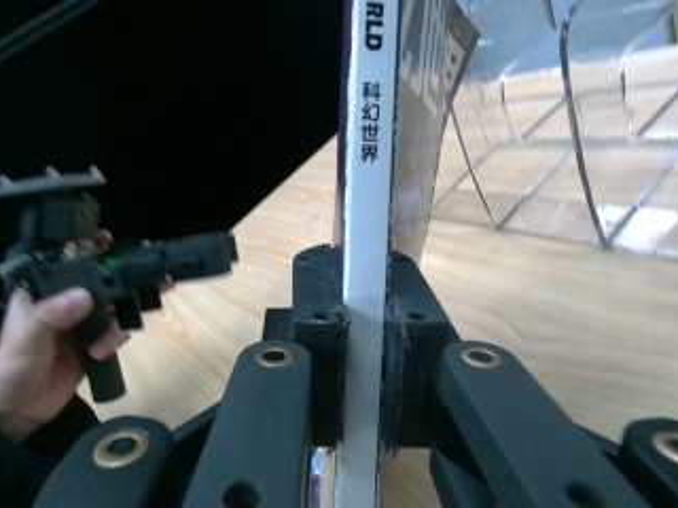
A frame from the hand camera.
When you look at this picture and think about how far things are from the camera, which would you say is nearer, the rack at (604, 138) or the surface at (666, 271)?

The closer one is the surface at (666, 271).

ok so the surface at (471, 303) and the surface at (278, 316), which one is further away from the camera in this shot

The surface at (471, 303), by depth.

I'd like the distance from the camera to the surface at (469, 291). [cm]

About 32.8 centimetres.

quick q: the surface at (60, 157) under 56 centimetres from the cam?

no

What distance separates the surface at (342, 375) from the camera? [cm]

The surface at (342, 375) sits about 8.0 centimetres away.

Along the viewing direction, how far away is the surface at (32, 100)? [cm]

112.7 centimetres from the camera.

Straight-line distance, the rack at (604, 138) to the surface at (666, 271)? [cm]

15.9 centimetres

